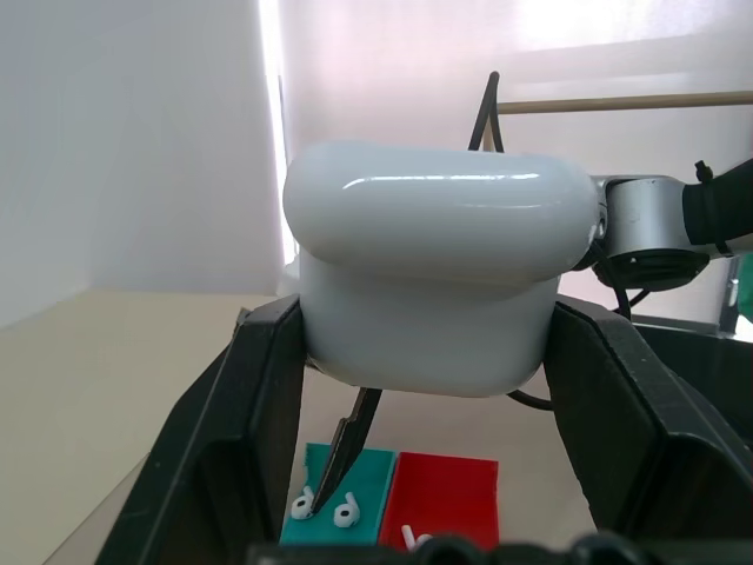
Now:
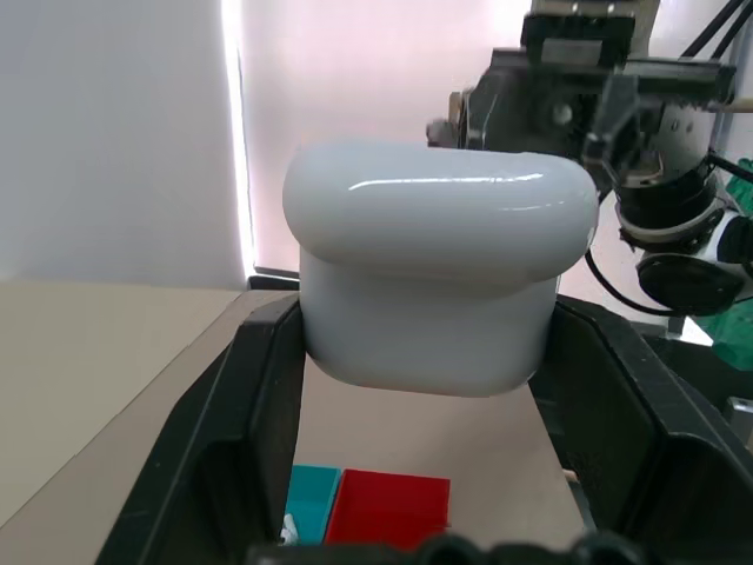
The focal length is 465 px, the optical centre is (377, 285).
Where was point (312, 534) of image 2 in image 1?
[372, 514]
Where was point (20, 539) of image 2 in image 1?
[112, 511]
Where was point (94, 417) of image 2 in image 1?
[164, 409]
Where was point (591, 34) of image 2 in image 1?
moved
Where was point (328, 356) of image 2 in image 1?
on the gripper
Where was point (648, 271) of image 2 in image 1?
moved
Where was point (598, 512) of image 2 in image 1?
on the gripper
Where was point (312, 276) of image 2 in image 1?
on the gripper
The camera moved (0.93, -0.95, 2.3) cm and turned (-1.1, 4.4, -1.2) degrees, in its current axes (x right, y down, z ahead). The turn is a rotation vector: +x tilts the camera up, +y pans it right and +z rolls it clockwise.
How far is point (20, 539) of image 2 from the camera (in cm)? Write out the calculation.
Same point in image 1: (112, 511)
Lens distortion: too large to triangulate
Depth ≈ 28.1 cm
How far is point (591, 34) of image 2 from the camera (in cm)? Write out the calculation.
Same point in image 1: it moved, so can't triangulate
Depth ≈ 17.1 cm
